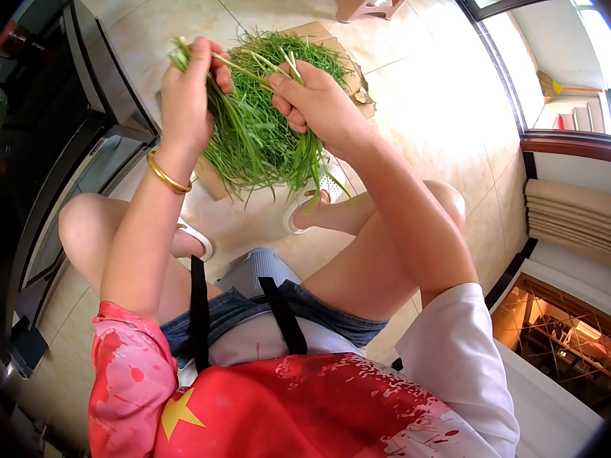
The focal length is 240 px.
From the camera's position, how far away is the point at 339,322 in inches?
15.13

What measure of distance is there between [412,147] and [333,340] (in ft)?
2.41

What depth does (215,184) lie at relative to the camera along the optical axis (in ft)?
2.12

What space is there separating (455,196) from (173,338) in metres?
0.47

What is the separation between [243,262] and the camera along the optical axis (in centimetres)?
71.0

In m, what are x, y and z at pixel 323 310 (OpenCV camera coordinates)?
(0.032, 0.145, 0.397)

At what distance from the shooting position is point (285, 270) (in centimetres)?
68.9

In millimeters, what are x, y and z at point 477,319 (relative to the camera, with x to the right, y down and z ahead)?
(189, 103, 193)

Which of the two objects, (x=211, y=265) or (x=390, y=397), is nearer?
(x=390, y=397)

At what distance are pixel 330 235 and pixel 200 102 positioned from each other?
0.65m

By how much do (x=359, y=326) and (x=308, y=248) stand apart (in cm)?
42.2

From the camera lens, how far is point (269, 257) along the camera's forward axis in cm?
70.4

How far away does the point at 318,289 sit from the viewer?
1.380 ft

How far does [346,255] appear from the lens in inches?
16.10

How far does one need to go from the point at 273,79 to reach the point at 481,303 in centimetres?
34.8

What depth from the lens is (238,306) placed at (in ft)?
1.32

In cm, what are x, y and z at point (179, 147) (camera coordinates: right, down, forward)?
(-12.0, -7.6, 19.0)

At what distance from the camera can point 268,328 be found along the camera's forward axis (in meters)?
0.34

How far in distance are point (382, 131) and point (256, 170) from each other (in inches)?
17.88
